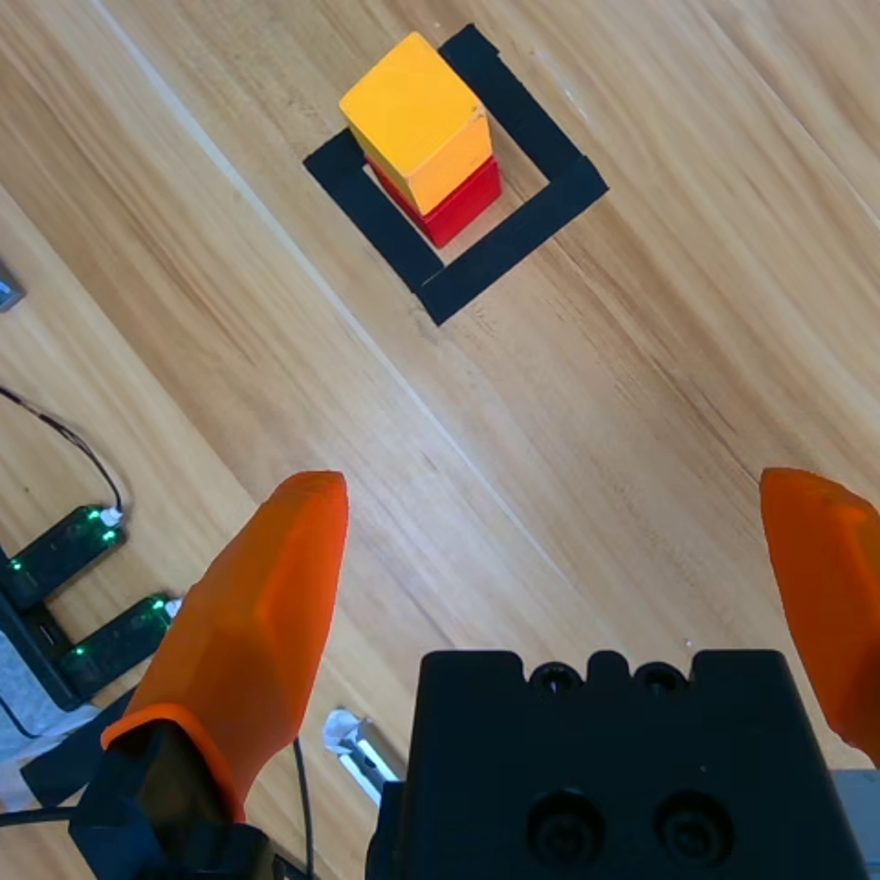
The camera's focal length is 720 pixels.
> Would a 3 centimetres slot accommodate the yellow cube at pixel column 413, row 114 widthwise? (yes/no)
no
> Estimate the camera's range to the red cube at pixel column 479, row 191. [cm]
31.2 centimetres
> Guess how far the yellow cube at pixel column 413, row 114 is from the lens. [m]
0.247 metres
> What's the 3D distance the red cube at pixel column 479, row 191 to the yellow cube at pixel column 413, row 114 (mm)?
67 millimetres
